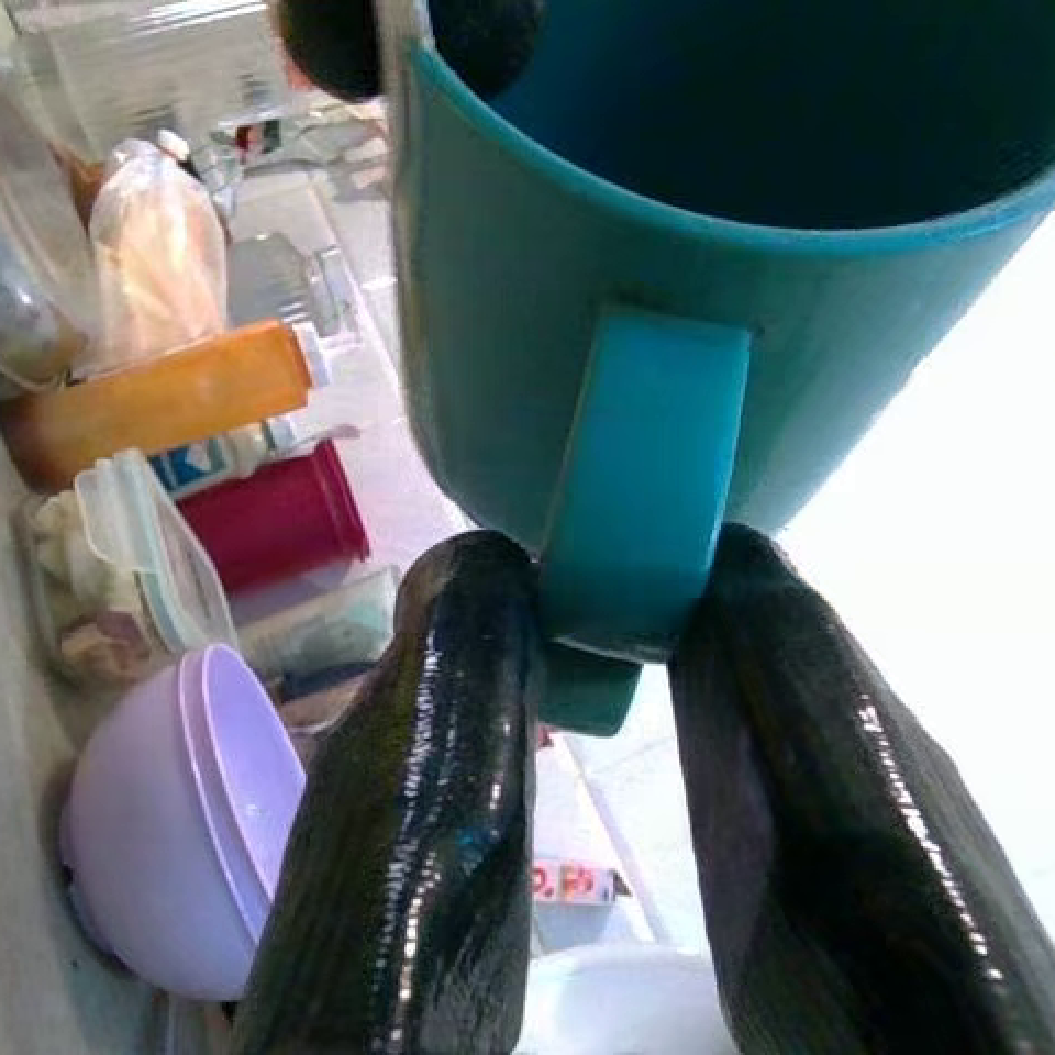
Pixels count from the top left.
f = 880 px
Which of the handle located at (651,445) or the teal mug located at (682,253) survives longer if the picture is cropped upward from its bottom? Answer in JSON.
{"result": "the teal mug"}
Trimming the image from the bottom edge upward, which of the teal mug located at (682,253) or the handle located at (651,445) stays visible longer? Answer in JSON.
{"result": "the teal mug"}
